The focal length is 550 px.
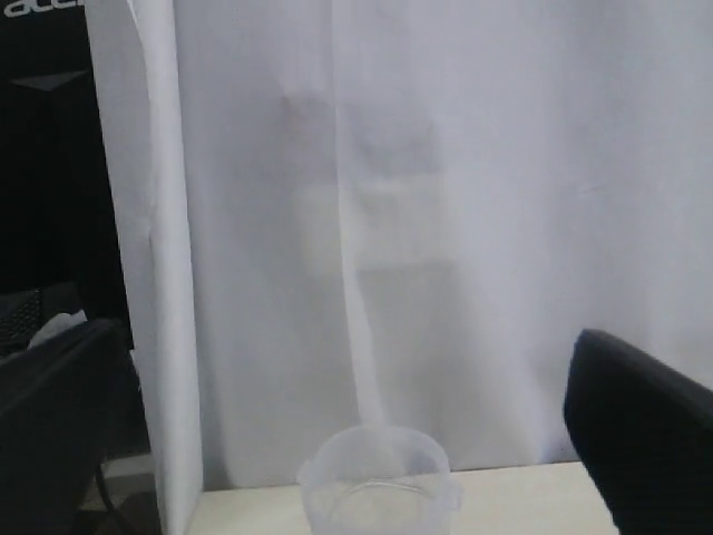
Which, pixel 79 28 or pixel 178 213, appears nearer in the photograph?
pixel 178 213

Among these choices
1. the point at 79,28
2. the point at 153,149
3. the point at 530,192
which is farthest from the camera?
the point at 79,28

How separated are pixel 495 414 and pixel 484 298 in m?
0.118

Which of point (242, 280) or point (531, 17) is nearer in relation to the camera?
point (531, 17)

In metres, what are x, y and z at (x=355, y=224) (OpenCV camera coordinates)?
(0.001, -0.014, 0.429)

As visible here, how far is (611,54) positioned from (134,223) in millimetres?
372

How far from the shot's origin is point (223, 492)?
54.1 cm

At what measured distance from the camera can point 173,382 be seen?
18.14 inches

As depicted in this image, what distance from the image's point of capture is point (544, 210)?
1.436 feet

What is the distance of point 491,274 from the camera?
45.2 cm

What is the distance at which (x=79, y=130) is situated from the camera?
51.0 cm

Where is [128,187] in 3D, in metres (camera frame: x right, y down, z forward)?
(-0.165, -0.040, 0.403)

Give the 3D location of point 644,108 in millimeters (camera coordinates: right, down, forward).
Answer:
(217, -100, 415)

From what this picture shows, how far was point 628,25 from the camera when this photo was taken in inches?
15.59

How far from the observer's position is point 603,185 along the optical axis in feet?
1.420

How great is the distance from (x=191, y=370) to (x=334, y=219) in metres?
0.185

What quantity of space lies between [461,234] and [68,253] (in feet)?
1.278

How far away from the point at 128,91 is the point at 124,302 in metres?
0.274

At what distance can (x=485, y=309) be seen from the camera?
462 millimetres

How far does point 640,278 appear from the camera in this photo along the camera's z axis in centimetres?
45.8

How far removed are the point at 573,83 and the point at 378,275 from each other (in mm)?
206

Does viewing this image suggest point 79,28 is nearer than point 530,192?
No

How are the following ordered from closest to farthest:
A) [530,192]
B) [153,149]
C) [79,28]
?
[153,149] → [530,192] → [79,28]
